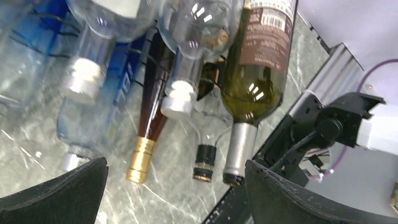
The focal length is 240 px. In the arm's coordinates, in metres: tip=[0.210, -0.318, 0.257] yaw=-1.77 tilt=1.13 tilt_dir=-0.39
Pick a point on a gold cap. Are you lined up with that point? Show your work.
Gold cap: pixel (141, 160)
Going straight down, the gripper lands at: (125, 176)
Gap right in the image ≈ 0.019 m
Gap up in the image ≈ 0.022 m
Image right, in the arm's axes = (cos(yaw), sin(yaw)) = (cos(-1.77), sin(-1.77)) = (-0.198, -0.980)
Image up, in the arm's axes = (-sin(yaw), cos(yaw)) = (0.980, -0.198)
Move = gap right * image right + gap up * image up = 0.019 * (-0.198, -0.980) + 0.022 * (0.980, -0.198) = (0.018, -0.023) m
Goal = tip + move = (0.210, -0.318) + (0.018, -0.023) = (0.228, -0.341) m
Length of the move = sqrt(0.018^2 + (-0.023)^2) = 0.029 m
Lined up (within 0.02 m)? 0.029 >= 0.02, so no
